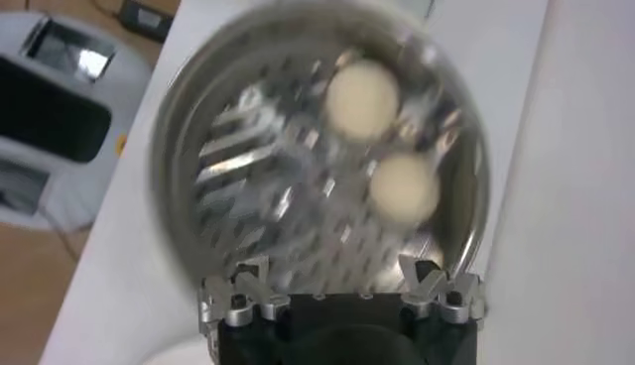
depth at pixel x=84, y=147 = 0.848 m
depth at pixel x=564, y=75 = 0.572 m
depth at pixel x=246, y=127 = 0.322 m
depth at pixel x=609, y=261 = 0.563 m
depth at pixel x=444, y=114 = 0.317 m
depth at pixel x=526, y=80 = 0.554 m
